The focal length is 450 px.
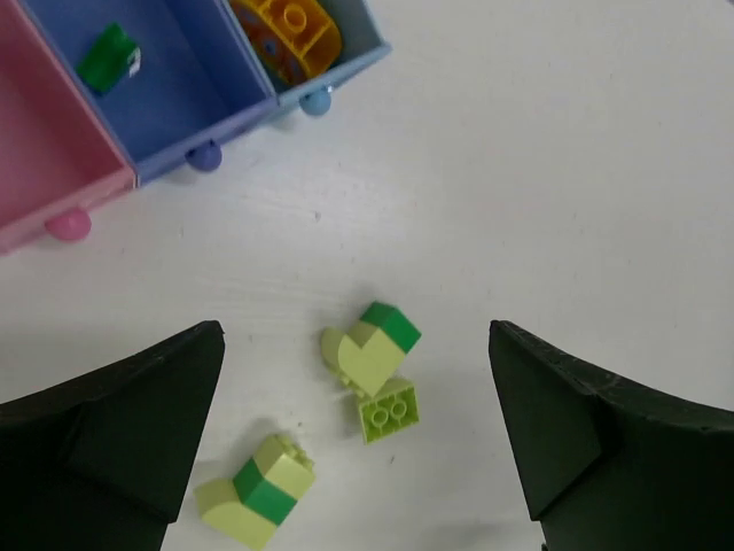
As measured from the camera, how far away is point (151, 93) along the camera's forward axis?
0.256 m

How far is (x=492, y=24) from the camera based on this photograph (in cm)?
36.8

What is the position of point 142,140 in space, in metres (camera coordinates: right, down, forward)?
(-0.131, -0.081, 0.256)

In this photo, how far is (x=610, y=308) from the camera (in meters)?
0.469

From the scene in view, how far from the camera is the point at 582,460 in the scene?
0.279 feet

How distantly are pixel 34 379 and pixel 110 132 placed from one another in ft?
0.484

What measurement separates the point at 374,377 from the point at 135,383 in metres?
0.221

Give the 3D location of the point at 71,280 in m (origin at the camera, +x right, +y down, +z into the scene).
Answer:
(-0.167, -0.001, 0.248)

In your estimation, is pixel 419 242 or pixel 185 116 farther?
pixel 419 242

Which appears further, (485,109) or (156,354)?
(485,109)

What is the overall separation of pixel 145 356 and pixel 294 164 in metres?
0.213

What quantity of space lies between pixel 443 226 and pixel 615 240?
0.221 metres

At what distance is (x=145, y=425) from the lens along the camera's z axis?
0.101m

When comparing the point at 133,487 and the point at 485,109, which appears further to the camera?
the point at 485,109

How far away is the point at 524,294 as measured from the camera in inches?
16.10

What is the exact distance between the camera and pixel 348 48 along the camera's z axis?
0.270 metres

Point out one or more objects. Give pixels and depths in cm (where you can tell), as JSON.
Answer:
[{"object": "pink bin", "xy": [46, 150], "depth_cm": 23.5}, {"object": "lime brick", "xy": [389, 409], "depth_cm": 32.6}, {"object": "lighter blue bin", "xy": [350, 52]}]

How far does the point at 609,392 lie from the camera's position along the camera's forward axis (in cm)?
8.5
